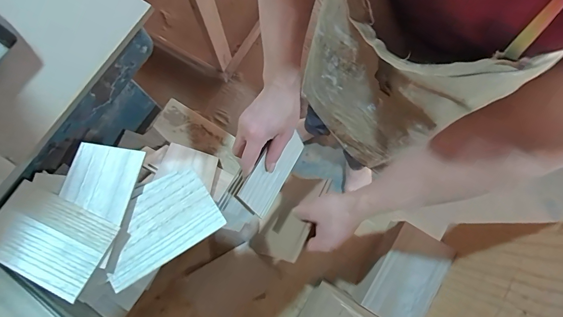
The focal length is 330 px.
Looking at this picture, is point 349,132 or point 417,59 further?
point 349,132

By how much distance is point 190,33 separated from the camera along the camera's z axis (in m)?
1.305

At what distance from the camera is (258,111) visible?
487 mm

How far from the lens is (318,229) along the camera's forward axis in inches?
20.29

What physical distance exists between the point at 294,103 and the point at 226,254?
32.4 centimetres

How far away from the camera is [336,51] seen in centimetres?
68.2

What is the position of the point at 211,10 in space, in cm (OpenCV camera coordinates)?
(-22.0, -46.2, 102.6)

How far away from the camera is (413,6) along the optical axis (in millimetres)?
320

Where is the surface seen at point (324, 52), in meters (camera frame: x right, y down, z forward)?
(0.094, -0.232, 0.722)

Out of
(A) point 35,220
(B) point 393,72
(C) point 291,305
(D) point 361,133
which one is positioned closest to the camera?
(A) point 35,220

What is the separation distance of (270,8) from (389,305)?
1.604 feet

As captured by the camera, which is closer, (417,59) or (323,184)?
(417,59)

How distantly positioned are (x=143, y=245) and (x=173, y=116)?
1.122 feet

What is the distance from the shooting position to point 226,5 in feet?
4.915

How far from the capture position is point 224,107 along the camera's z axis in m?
1.382

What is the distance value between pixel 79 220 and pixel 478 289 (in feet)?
1.776

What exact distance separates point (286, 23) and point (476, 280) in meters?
0.443

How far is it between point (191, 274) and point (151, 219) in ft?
0.753

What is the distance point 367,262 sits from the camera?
60.2 centimetres

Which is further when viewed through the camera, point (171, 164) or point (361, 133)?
point (361, 133)

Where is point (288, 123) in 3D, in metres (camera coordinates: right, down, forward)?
(0.011, -0.053, 0.500)

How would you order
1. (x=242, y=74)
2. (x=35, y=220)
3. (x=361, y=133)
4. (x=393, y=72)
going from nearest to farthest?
(x=35, y=220)
(x=393, y=72)
(x=361, y=133)
(x=242, y=74)

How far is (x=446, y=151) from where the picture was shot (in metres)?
0.384
